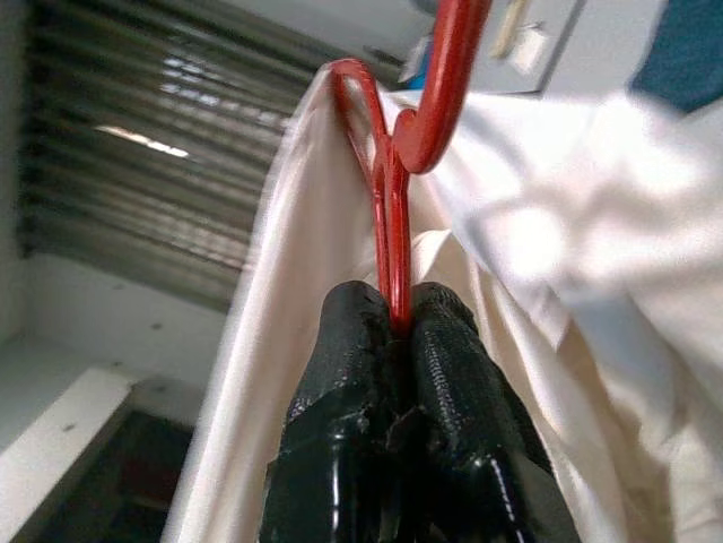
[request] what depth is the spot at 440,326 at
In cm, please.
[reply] 7.4 centimeters from the camera.
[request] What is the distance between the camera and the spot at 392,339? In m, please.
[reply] It's about 0.077 meters away.
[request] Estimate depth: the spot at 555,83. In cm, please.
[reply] The spot at 555,83 sits about 54.5 centimeters away.
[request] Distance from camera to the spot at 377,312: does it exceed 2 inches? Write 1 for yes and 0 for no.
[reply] 1
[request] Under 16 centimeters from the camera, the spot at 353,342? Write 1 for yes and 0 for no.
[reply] 1
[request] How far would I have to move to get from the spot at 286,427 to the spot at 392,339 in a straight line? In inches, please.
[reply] Best guess: 0.9 inches.
